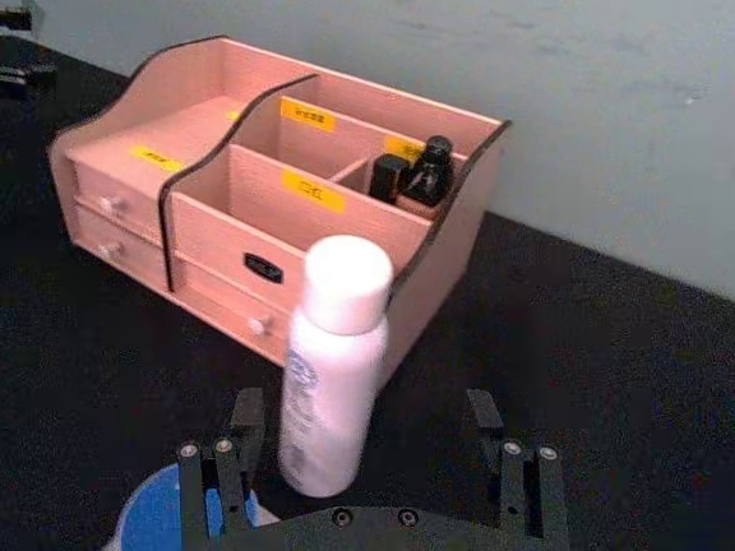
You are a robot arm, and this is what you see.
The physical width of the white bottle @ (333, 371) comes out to 0.042 m.
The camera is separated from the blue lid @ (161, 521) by 0.203 m.
